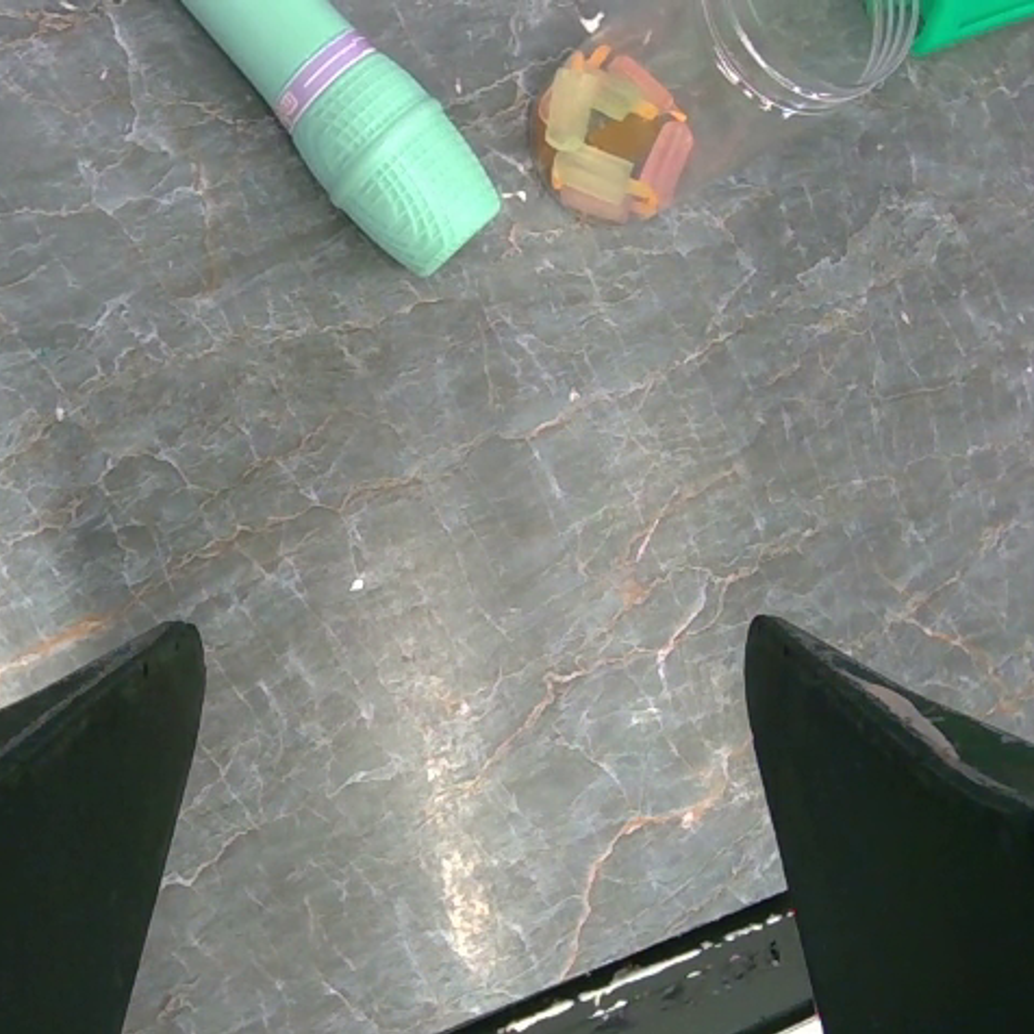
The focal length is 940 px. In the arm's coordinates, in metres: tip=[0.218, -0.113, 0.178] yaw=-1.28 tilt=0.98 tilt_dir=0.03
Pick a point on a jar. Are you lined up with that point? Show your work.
Jar: at (694, 81)
Where the gripper would land if lowered vertically: (288, 607)
Error right in the picture ~ 0.101 m
Error up in the picture ~ 0.152 m
Picture right, in the arm's axes = (cos(yaw), sin(yaw)) = (cos(-1.28), sin(-1.28)) = (0.287, -0.958)
Picture up, in the arm's axes = (-sin(yaw), cos(yaw)) = (0.958, 0.287)
Move = error right * picture right + error up * picture up = 0.101 * (0.287, -0.958) + 0.152 * (0.958, 0.287) = (0.175, -0.053) m
Target = tip + move = (0.218, -0.113) + (0.175, -0.053) = (0.393, -0.166) m
Length of the move = sqrt(0.175**2 + (-0.053)**2) = 0.183 m
Lined up (within 0.02 m)? 0.183 >= 0.02, so no
